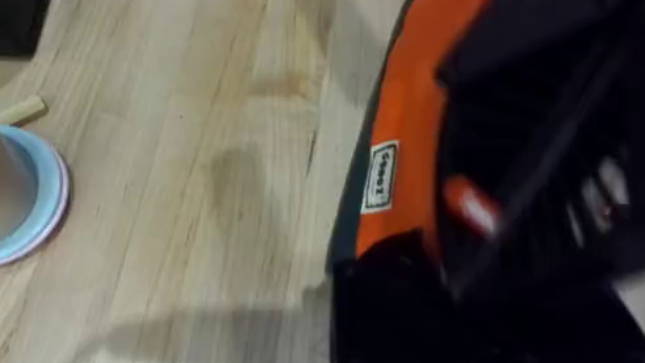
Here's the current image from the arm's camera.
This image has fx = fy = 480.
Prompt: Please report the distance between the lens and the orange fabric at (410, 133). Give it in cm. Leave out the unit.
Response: 20.3

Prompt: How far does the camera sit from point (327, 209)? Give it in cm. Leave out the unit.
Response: 27.8

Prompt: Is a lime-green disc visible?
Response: No

